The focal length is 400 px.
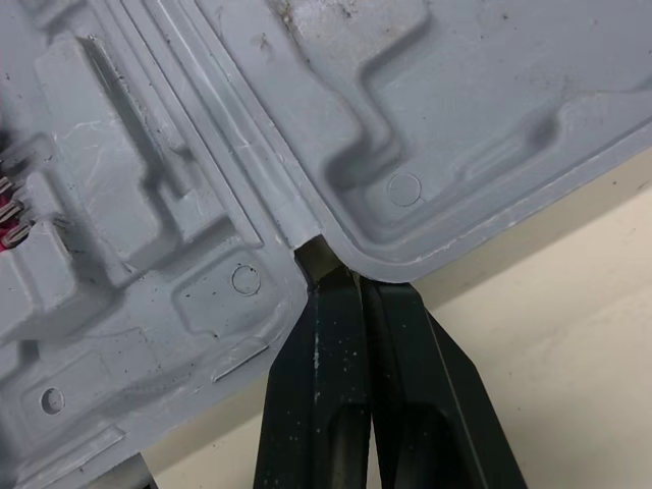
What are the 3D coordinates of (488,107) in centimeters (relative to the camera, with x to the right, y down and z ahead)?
(3.8, -3.3, 9.1)

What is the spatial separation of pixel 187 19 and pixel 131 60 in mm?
19

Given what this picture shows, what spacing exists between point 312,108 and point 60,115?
0.067m

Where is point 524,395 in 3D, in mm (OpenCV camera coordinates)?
(49, 36, 97)

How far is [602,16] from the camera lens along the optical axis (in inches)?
3.46

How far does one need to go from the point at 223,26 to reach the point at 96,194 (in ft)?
0.168

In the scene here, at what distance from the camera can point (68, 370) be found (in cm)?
11.1

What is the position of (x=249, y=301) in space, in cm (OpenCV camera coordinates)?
(-1.9, 1.3, 10.0)

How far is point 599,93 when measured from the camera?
0.274 feet

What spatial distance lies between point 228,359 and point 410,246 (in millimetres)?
50

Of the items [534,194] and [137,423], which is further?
[137,423]

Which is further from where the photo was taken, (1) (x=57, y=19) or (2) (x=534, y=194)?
(1) (x=57, y=19)

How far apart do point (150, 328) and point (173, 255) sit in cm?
2.3

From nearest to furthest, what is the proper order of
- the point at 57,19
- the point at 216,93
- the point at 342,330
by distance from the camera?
the point at 342,330 → the point at 216,93 → the point at 57,19

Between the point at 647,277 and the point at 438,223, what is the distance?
0.053 meters

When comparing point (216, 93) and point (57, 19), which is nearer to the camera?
point (216, 93)

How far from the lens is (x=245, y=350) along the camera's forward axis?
9.3 cm

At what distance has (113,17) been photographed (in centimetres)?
10.1

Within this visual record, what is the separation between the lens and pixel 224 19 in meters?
0.093

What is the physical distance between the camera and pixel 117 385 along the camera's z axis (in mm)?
107

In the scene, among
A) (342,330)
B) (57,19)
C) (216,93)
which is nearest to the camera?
(342,330)

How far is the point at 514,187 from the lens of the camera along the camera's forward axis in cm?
8.2

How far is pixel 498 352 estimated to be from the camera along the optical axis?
9.8 cm
